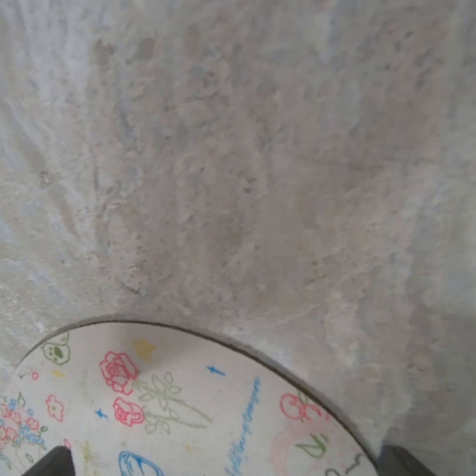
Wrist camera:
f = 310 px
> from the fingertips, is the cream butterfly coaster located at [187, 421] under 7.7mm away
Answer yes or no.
no
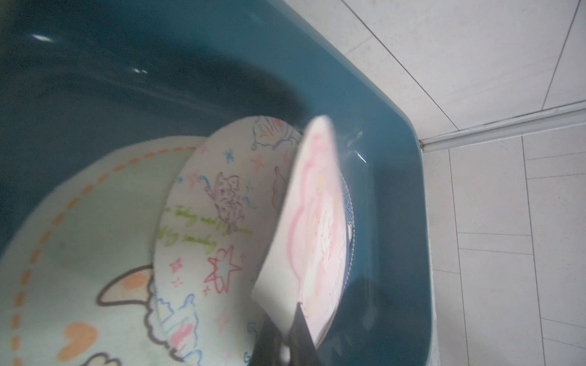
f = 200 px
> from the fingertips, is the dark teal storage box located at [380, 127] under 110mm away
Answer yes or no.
no
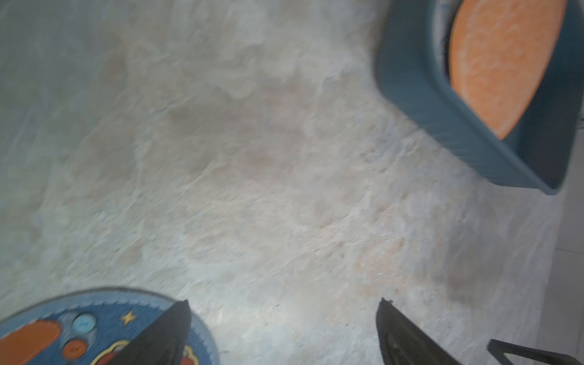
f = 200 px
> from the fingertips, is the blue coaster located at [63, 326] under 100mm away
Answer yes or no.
no
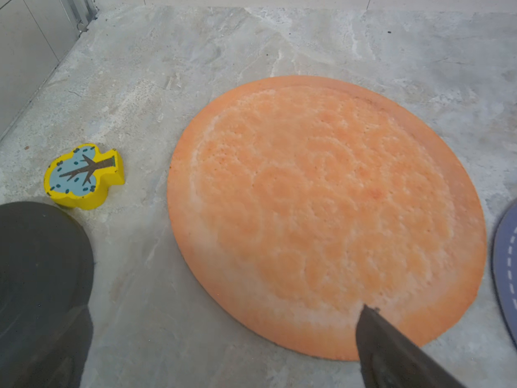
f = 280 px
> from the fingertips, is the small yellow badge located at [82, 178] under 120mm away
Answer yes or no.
no
